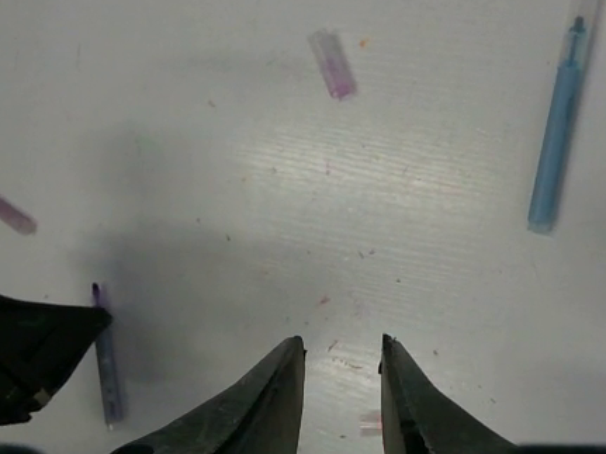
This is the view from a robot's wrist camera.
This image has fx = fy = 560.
Q1. If this photo were flipped top-to-bottom, which side of the purple pen located at <18, 221> would the grey pen located at <113, 405> be on: right or left?
A1. Right

Q2. To make the purple pen located at <18, 221>'s bounding box enclose the grey pen located at <113, 405> as well, do you extend it on the left or right side?
A2. Right

Q3. To crop the purple pen located at <18, 221> out of the photo while keeping the grey pen located at <113, 405>, which edge should you trim from: top or bottom?
A3. Top

